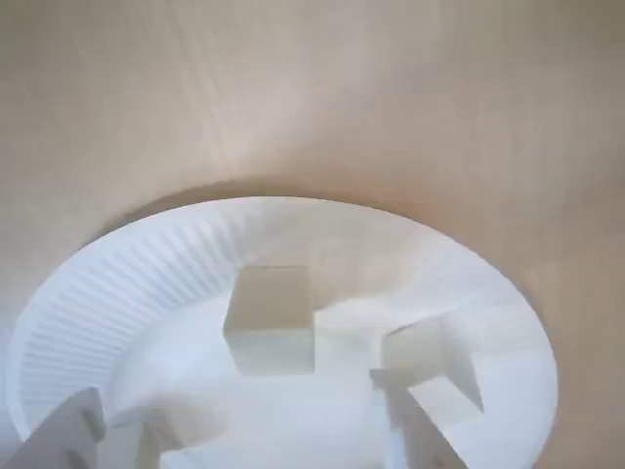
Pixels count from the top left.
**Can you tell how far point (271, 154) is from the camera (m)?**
roughly 0.128 metres

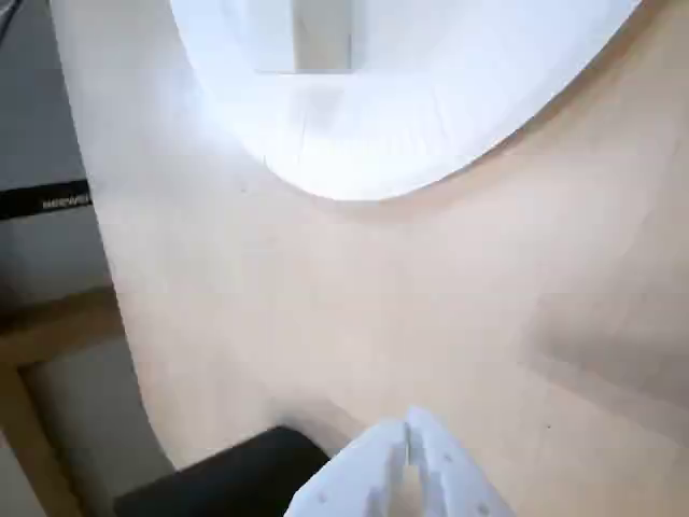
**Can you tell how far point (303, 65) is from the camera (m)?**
roughly 0.173 metres

